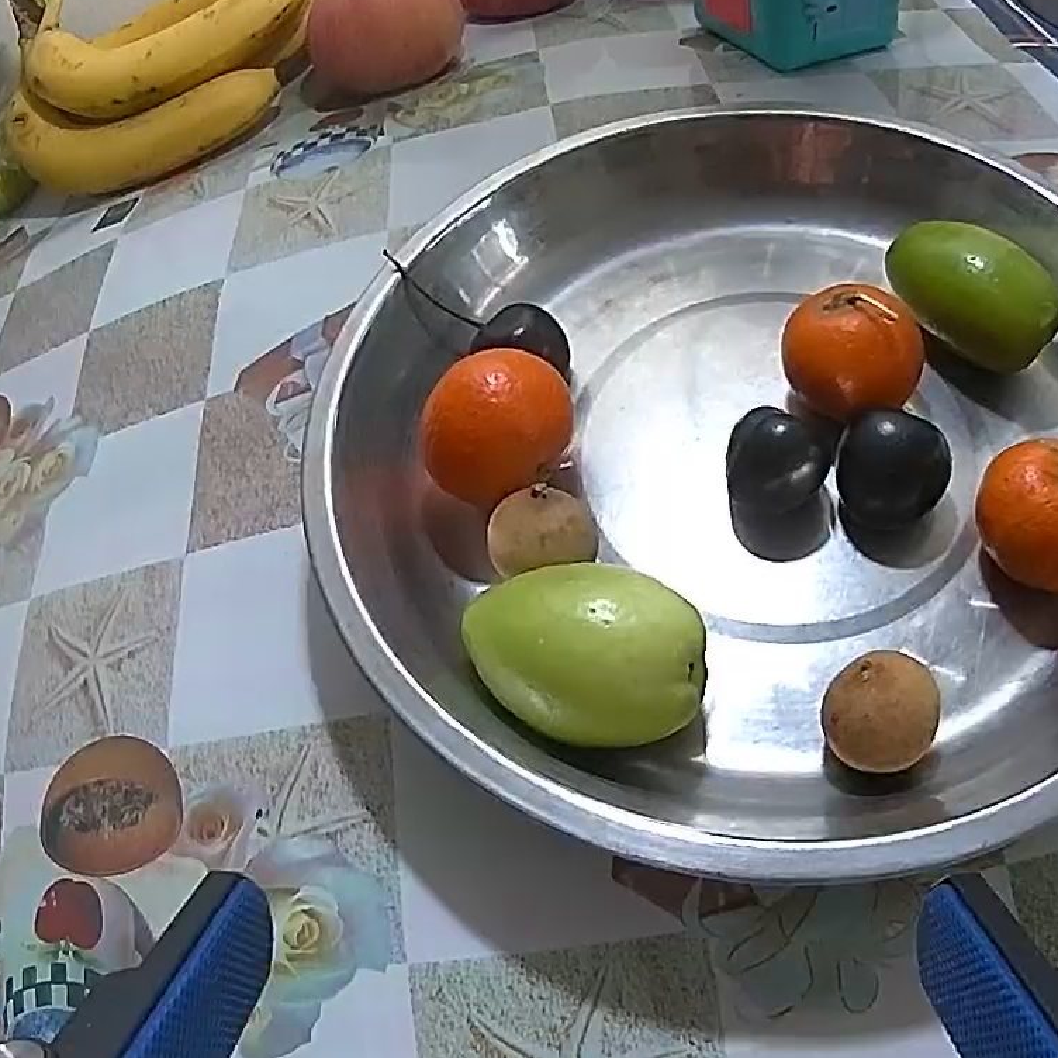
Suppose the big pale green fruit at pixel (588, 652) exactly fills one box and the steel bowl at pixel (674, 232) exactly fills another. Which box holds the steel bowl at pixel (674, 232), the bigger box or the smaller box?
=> The bigger box
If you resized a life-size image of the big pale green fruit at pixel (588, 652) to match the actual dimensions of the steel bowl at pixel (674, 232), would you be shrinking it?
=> No
